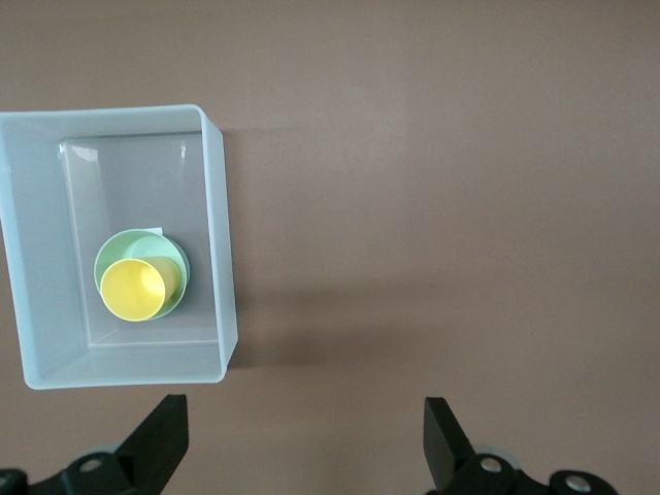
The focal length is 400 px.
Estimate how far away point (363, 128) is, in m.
0.533
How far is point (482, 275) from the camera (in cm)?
56.2
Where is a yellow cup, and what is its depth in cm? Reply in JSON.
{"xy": [135, 290], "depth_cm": 50.0}
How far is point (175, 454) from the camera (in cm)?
13.9
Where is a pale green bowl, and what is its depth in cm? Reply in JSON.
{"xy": [173, 255], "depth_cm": 55.8}
